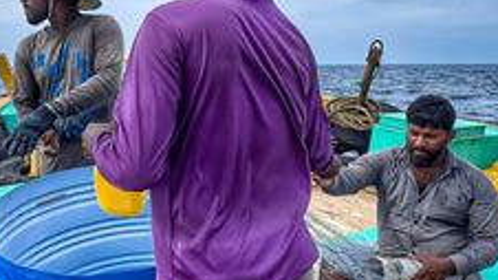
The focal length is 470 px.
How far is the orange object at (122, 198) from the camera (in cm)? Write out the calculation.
Endpoints: (93, 184), (144, 209)
True span ~ 20.0 cm
Span in the image = sqrt((144 - 93)**2 + (209 - 184)**2) = 57 px
Distance from the camera = focal length * true span / span in the image = 470 * 20.0 / 57 = 164.9 cm
